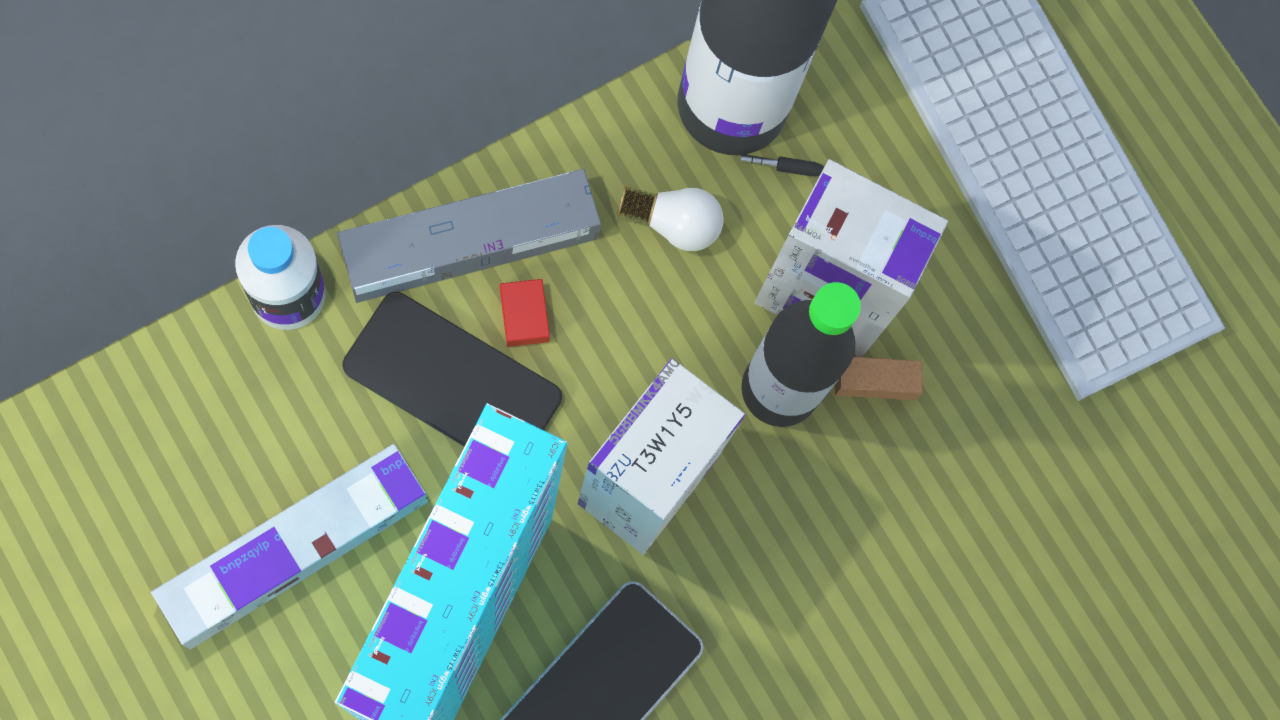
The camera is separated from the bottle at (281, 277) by 1.26 m.
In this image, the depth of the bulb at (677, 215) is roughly 1.35 m.
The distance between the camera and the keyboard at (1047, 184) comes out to 1.41 m.
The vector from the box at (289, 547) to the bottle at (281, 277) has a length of 0.19 m.
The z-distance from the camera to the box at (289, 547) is 1.27 m.
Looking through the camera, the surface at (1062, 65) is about 1.43 m away.
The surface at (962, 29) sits 1.43 m from the camera.
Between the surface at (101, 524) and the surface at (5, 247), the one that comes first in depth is the surface at (101, 524).
